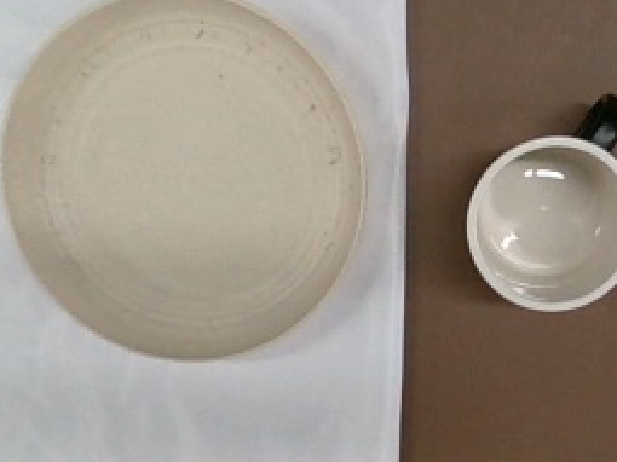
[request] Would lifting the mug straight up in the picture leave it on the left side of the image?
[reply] no
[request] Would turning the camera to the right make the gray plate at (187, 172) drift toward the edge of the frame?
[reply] yes
